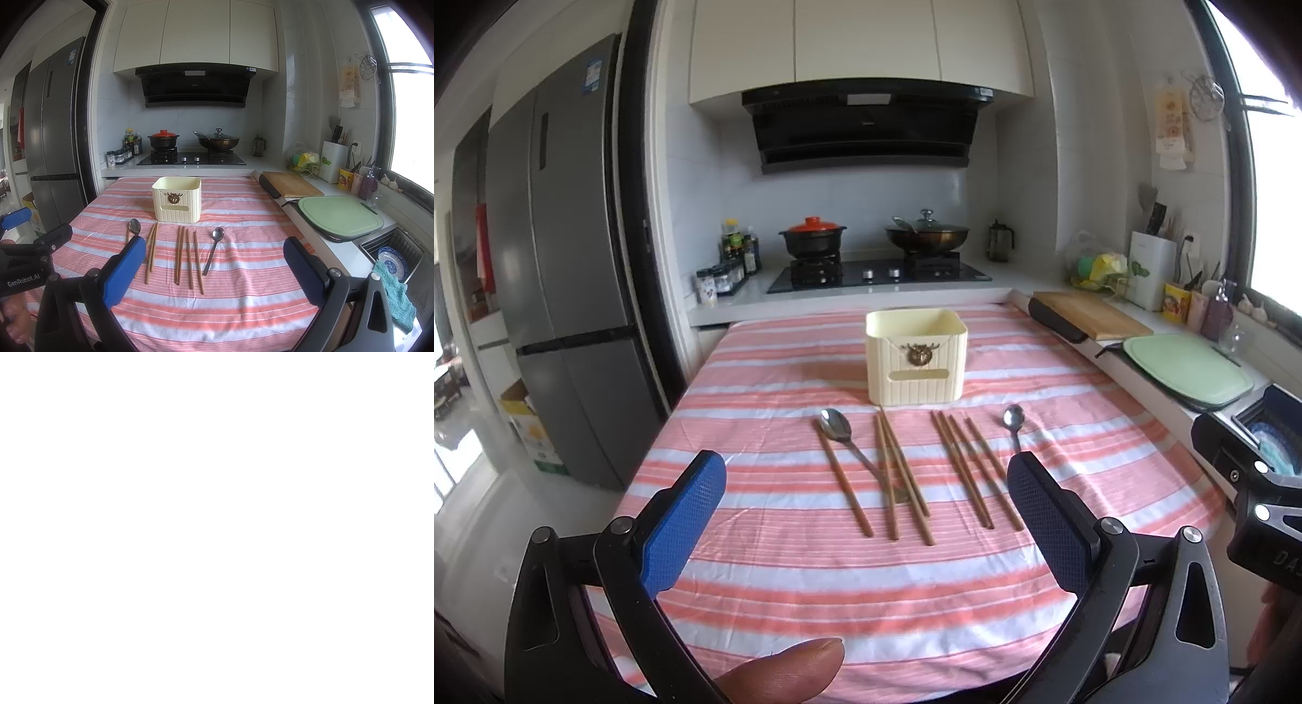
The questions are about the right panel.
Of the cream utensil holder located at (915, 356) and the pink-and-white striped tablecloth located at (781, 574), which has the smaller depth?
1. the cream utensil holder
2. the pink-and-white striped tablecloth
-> 2. the pink-and-white striped tablecloth
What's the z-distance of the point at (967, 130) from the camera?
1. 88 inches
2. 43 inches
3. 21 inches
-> 2. 43 inches
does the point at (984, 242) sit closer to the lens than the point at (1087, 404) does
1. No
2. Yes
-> 1. No
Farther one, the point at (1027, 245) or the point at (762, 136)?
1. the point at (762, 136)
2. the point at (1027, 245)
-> 2. the point at (1027, 245)
